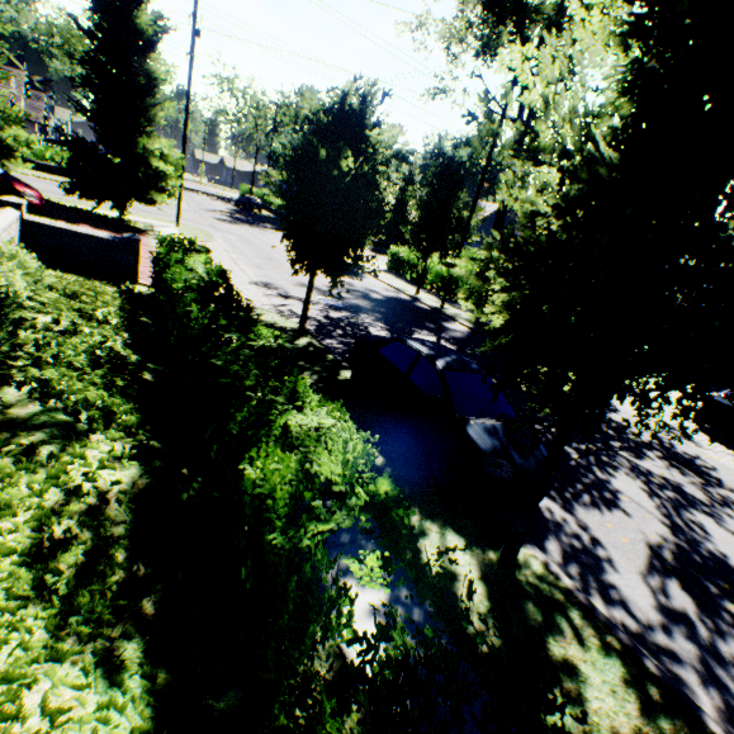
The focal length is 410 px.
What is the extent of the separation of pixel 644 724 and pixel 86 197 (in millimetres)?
25399

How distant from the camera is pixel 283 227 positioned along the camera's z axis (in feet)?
35.8

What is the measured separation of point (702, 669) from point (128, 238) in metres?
14.3

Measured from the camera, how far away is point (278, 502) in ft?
11.3

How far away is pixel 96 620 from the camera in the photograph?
2919 mm

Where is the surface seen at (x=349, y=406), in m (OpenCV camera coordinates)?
(-0.34, 0.80, 8.30)

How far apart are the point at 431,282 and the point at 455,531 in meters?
21.9

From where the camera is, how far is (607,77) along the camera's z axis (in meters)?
3.81

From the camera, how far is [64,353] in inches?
228

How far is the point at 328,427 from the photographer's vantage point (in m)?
4.39

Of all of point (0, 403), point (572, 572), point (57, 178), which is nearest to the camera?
point (0, 403)

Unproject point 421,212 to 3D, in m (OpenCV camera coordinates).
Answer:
(2.78, -7.75, 20.16)

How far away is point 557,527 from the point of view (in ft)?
21.0

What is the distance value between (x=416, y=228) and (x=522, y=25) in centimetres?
1013

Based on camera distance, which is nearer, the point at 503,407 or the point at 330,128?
the point at 503,407

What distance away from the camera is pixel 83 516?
3696 mm

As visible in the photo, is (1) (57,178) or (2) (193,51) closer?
(2) (193,51)

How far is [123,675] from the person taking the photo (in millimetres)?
2871

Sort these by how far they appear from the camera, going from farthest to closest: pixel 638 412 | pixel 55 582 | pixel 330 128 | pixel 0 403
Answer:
pixel 330 128 > pixel 0 403 > pixel 638 412 > pixel 55 582

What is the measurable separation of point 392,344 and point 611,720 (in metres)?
6.13

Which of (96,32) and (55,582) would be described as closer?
(55,582)

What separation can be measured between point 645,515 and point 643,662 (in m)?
3.71

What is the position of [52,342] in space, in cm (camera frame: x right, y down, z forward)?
(-437, -34, 584)
